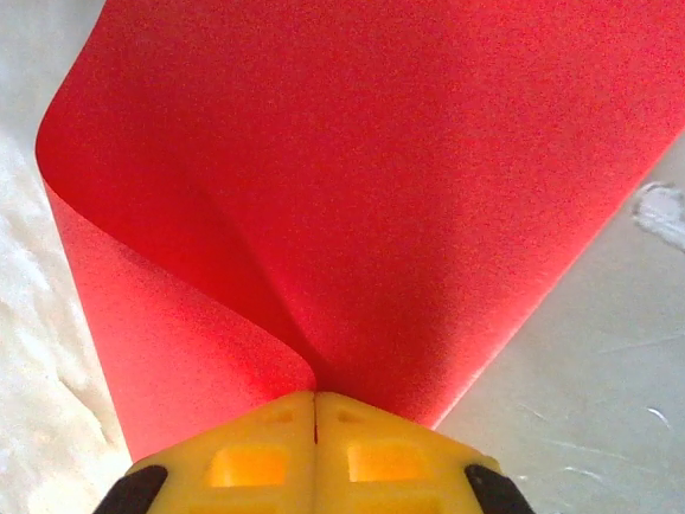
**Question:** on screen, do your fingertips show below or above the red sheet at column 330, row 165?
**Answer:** below

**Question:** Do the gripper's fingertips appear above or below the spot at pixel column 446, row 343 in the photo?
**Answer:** below

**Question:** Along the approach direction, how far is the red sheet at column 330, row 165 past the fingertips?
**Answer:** 0.8 cm

